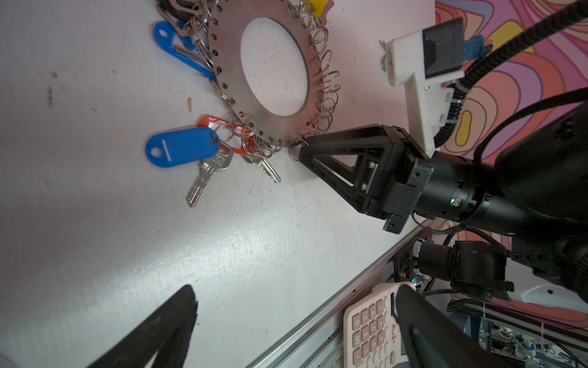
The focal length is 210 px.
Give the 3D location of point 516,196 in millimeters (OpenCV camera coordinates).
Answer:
(171, 11, 159)

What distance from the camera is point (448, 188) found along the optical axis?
0.598ft

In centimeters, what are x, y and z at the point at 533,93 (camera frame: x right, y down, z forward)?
(58.0, -20.0, 50.1)

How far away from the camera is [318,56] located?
24.5cm

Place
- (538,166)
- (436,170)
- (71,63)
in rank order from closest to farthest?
(71,63) < (538,166) < (436,170)

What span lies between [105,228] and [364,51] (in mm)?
361

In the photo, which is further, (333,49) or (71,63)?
(333,49)

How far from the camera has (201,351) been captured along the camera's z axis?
6.30 inches

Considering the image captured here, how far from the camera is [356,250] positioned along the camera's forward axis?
0.307m

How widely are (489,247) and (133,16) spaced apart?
528mm

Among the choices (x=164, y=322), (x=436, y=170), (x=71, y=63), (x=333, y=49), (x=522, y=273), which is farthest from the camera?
(x=522, y=273)

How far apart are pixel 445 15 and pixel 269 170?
0.764 m

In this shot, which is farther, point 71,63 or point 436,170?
point 436,170

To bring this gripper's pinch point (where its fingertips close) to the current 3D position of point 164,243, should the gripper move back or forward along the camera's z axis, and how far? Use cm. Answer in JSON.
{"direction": "forward", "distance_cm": 4.8}

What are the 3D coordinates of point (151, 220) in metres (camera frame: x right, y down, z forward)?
(-0.097, 0.025, 0.138)

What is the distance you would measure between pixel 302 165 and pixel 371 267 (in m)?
0.218

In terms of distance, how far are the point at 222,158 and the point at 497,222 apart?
248 millimetres

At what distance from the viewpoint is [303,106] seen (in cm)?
23.1

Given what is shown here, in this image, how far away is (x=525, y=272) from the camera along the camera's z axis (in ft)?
1.016

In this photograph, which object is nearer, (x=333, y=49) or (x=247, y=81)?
(x=247, y=81)

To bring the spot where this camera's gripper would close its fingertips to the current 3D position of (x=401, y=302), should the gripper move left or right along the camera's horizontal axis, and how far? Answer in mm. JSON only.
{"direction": "right", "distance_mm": 47}

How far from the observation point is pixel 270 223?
0.663ft

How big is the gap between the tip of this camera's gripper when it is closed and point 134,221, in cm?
11.3

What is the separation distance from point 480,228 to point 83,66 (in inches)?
12.75

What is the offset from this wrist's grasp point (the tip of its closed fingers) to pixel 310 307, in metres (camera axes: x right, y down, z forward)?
(0.018, 0.088, 0.146)

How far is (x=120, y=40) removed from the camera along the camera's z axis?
0.128 m

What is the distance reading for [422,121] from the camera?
0.166 metres
